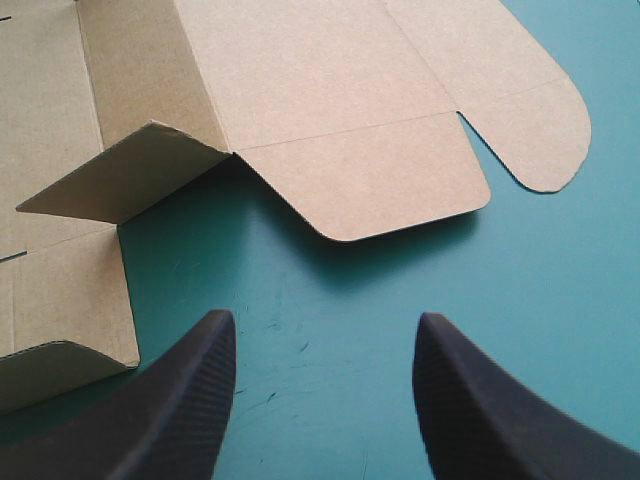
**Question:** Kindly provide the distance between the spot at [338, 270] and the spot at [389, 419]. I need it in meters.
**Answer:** 0.094

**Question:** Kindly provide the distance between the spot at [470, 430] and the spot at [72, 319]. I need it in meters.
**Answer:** 0.287

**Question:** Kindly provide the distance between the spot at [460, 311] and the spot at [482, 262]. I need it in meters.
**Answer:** 0.038

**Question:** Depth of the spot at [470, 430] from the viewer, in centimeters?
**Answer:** 8.4

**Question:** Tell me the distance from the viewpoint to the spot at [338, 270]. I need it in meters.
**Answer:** 0.320

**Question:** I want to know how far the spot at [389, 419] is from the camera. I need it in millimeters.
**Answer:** 271

